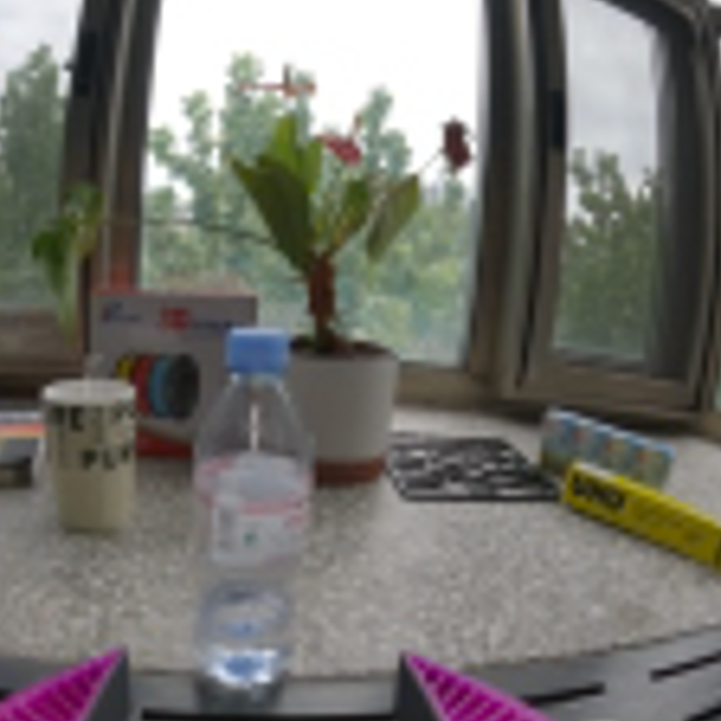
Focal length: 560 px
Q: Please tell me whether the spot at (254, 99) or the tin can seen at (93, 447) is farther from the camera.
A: The spot at (254, 99)
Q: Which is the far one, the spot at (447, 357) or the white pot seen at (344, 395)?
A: The spot at (447, 357)
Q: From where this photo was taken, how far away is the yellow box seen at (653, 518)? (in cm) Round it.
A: 59 cm
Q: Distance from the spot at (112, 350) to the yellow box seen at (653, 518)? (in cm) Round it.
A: 69 cm
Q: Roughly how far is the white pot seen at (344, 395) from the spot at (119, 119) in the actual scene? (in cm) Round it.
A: 63 cm
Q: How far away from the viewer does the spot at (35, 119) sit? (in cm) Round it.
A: 84 cm
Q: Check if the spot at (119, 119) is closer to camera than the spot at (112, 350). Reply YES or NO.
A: NO
